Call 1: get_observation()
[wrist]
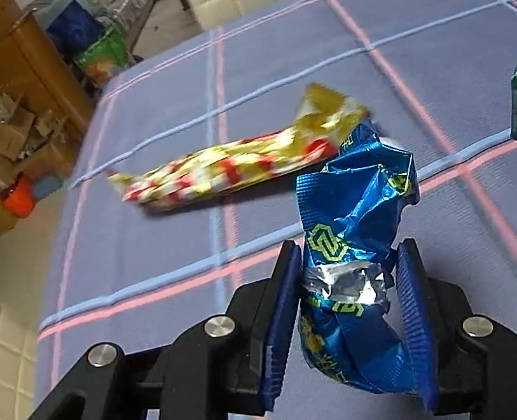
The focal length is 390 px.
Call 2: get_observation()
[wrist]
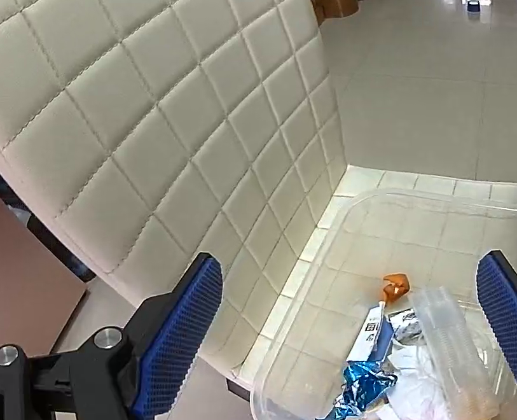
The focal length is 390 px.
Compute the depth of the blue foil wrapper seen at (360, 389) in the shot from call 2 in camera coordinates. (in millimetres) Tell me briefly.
Close to 353 millimeters.

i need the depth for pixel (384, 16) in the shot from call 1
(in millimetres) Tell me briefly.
It's about 347 millimeters away.

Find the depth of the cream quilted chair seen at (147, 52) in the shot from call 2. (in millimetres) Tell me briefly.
Depth: 296 millimeters.

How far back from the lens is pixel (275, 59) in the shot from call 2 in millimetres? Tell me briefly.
Close to 416 millimeters.

